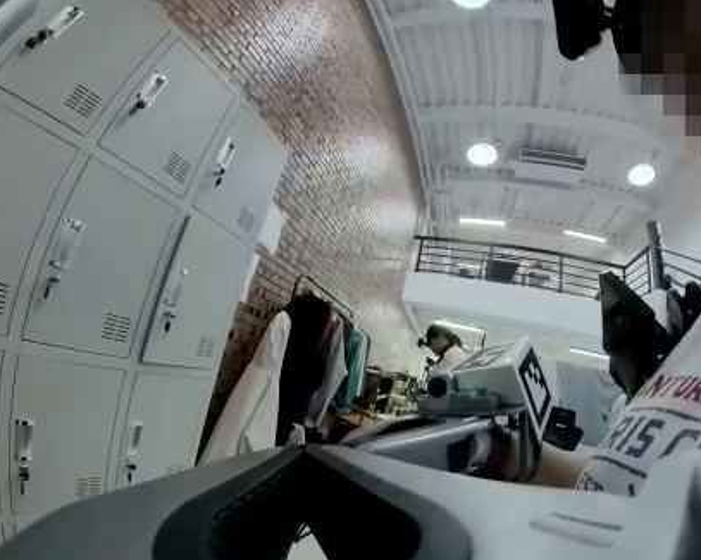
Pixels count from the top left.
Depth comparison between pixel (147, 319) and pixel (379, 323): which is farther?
pixel (379, 323)
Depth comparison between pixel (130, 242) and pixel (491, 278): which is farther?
pixel (491, 278)
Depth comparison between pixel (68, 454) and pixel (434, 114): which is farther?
pixel (434, 114)
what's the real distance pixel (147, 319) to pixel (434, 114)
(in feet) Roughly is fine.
roughly 19 ft
